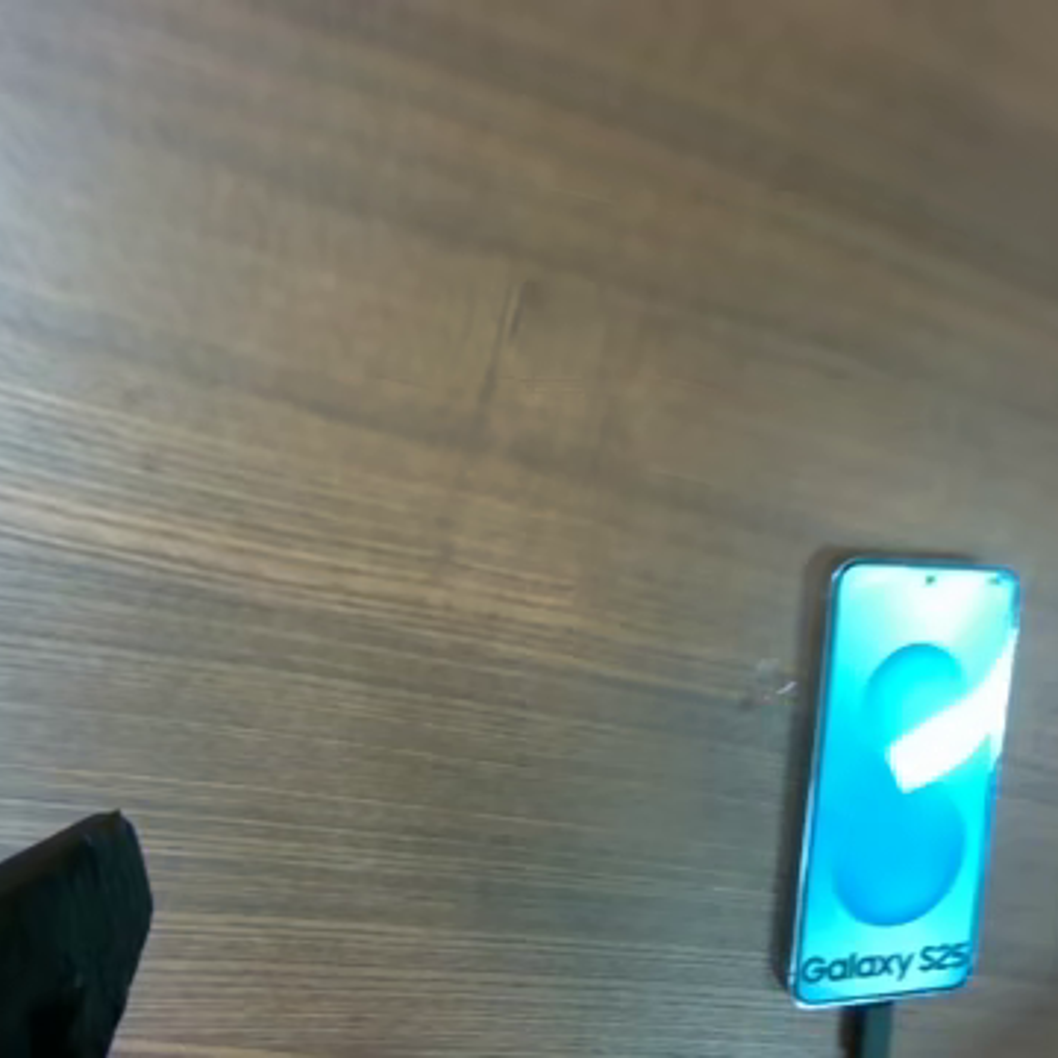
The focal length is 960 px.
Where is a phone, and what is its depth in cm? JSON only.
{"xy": [924, 615], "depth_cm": 30.4}
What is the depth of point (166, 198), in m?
0.230
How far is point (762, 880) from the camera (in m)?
0.302
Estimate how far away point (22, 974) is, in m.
0.076
